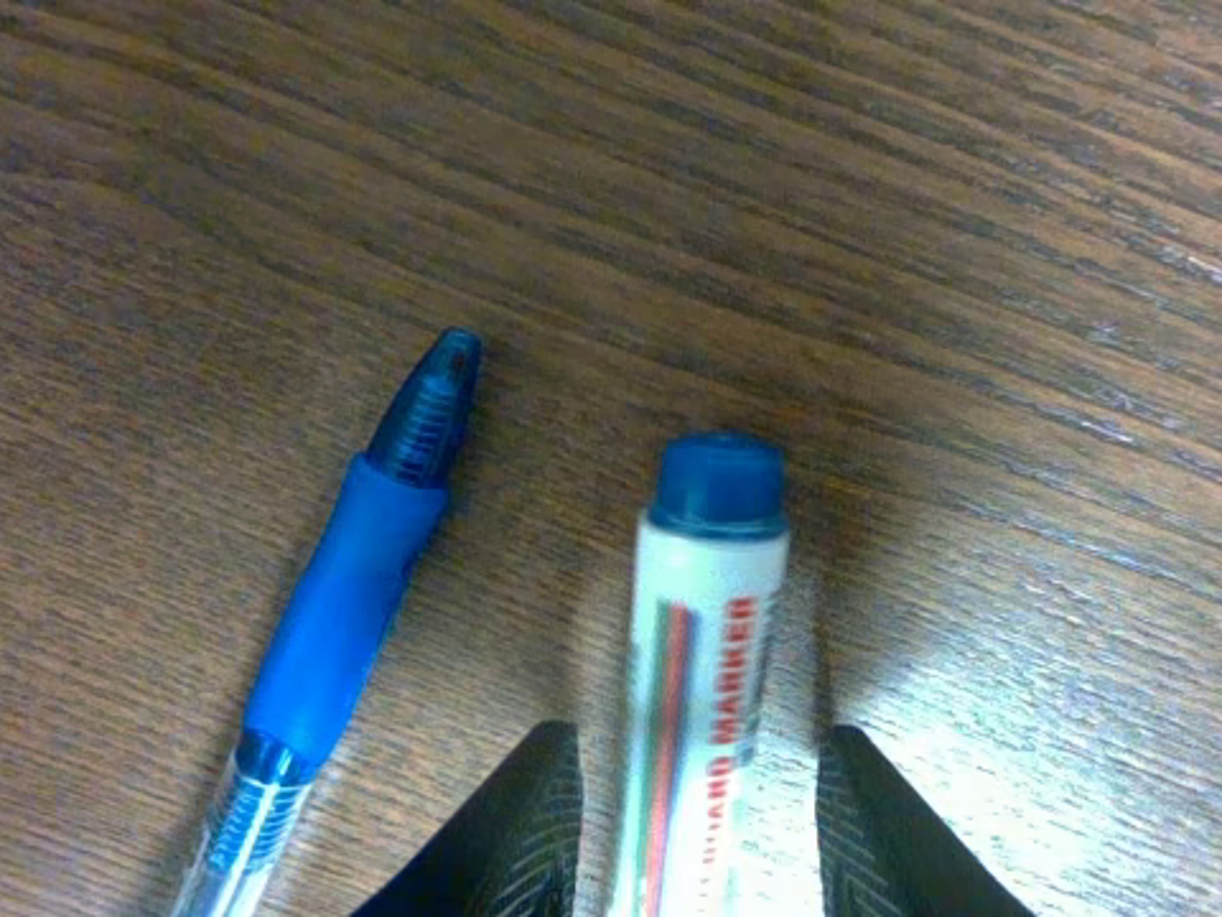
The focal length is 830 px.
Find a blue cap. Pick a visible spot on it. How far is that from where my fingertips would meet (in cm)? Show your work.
Where the fingertips would meet: at (698, 759), depth ≈ 9.5 cm
Blue cap: at (716, 500), depth ≈ 8.5 cm
Ahead = object depth − fingertip depth = 8.5 − 9.5 = -1.0 cm
Right of the fingertips ≈ 0.2 cm
Down from the fingertips ≈ -3.0 cm
Total distance = √(ahead² + right² + down²) = √((-1.0)² + 0.2² + (-3.0)²) = 3.2 cm
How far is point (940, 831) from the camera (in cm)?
6.7
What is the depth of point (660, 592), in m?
0.086
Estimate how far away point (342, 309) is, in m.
0.094
